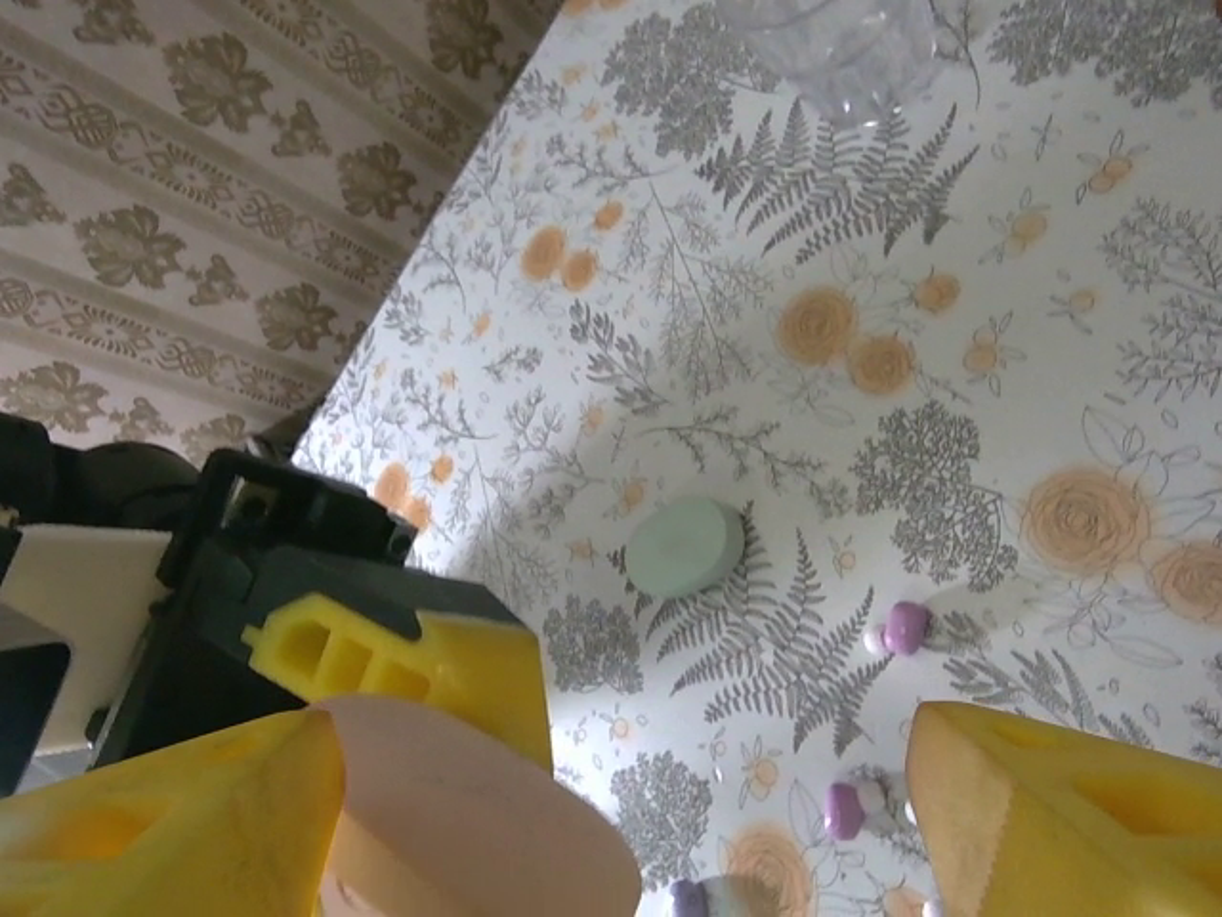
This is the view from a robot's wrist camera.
> Quick question, how long is the mint green case at 686,547?
a) 6 cm
b) 13 cm
a) 6 cm
> The pink lid at 480,824 and the flowered table at 764,383: which of them is farther from the lens?
a) the flowered table
b) the pink lid
a) the flowered table
> Check whether the width of the mint green case at 686,547 is under 10 cm.
a) No
b) Yes
b) Yes
